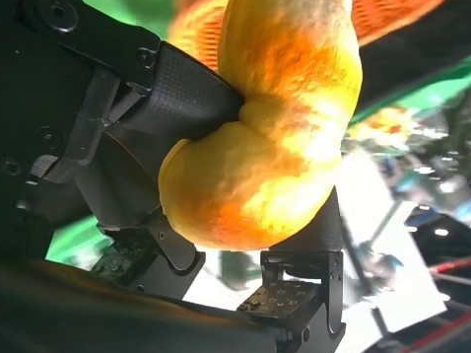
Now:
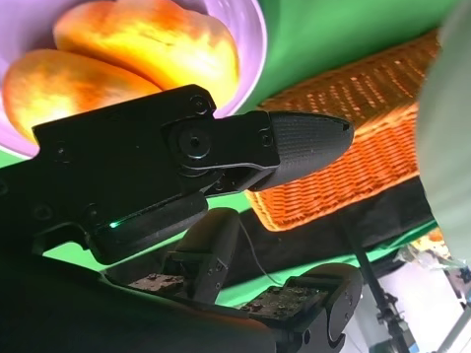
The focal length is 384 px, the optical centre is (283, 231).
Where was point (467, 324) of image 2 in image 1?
[395, 214]
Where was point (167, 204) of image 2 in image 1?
moved
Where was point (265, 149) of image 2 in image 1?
moved
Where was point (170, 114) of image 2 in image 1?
moved
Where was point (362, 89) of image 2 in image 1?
out of view
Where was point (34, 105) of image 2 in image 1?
out of view
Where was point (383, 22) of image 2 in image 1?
out of view
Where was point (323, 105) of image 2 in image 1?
out of view
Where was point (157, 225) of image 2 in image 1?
on the gripper
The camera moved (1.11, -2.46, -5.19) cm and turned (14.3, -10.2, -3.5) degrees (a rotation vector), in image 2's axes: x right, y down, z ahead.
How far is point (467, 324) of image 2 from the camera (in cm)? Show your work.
Match in image 1: (395, 214)
Lens distortion: small
With the camera's turn undone = (395, 214) rotated by (-14.3, 10.2, 3.5) degrees = (476, 323)
Shift in x = 476 − 467 = 9 px, too small to triangulate
Estimated depth ≈ 151.1 cm
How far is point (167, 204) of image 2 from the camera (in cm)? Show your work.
Match in image 1: it moved, so can't triangulate
Estimated depth ≈ 7.7 cm
